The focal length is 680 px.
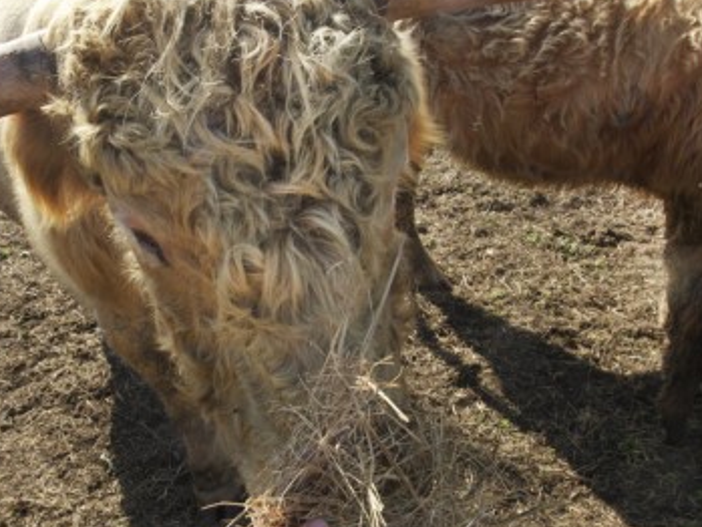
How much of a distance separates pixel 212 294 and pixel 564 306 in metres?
3.79

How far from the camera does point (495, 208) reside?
6.79m

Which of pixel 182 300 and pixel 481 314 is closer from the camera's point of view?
pixel 182 300

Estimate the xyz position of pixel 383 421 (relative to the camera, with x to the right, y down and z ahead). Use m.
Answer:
(0.08, 0.43, 1.82)

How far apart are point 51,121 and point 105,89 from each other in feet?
1.54

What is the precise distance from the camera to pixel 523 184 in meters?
5.21

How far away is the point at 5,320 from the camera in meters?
5.50

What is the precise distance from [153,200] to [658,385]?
375 cm

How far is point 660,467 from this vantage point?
13.0 ft

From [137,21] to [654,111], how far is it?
11.9 feet

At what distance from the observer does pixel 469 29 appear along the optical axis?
4.93m

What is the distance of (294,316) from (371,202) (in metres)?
0.43

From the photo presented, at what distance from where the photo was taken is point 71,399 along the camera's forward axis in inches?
183

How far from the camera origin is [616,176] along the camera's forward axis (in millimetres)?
4955

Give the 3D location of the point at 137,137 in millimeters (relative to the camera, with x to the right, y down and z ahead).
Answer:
(-642, -371, 2017)

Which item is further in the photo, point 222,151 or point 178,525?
point 178,525

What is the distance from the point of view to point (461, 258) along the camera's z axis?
6.08 metres

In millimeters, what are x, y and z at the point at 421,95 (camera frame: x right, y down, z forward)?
(228, -564, 2403)

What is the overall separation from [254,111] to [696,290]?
3059 millimetres

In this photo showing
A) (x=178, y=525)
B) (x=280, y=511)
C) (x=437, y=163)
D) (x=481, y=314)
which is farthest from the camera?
(x=437, y=163)

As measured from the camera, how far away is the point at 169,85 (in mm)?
2021

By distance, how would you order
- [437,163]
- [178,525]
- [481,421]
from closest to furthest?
[178,525], [481,421], [437,163]

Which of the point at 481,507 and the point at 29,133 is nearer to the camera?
the point at 481,507
